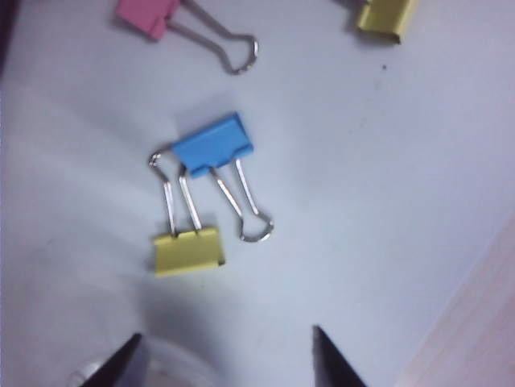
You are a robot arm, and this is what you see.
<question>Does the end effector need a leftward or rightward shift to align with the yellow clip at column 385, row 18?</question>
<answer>right</answer>
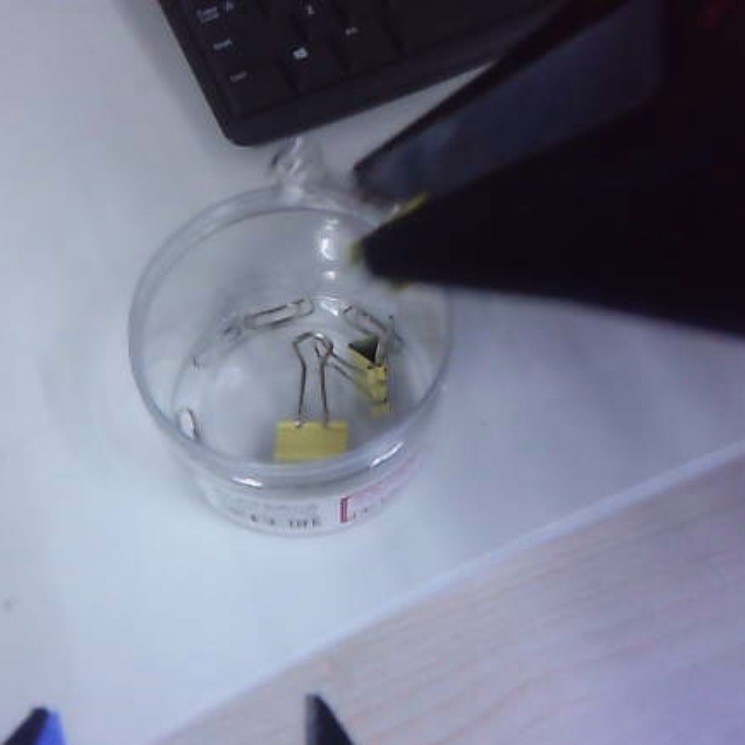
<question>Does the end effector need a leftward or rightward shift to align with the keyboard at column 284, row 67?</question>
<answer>right</answer>
